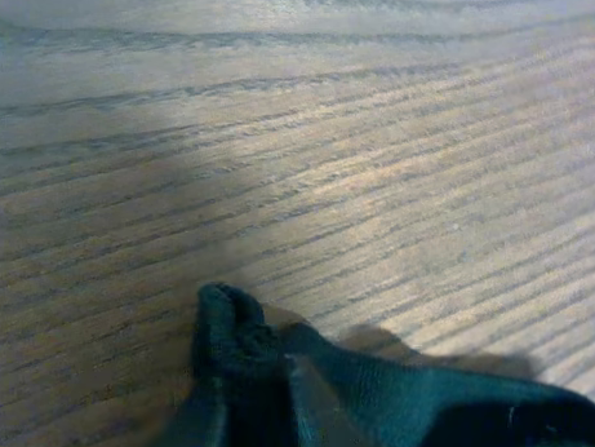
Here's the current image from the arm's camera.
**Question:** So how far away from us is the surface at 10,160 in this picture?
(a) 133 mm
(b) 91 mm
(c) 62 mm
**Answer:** b

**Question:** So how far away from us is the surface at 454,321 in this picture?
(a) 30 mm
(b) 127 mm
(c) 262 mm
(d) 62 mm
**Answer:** b

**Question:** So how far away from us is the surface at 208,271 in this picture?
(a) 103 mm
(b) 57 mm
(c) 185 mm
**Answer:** a

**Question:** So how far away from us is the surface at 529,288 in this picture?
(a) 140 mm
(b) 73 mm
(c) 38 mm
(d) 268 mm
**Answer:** a

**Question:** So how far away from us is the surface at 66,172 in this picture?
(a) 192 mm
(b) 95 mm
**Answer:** b

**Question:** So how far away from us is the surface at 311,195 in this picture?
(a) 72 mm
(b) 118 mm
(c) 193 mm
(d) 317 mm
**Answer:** b

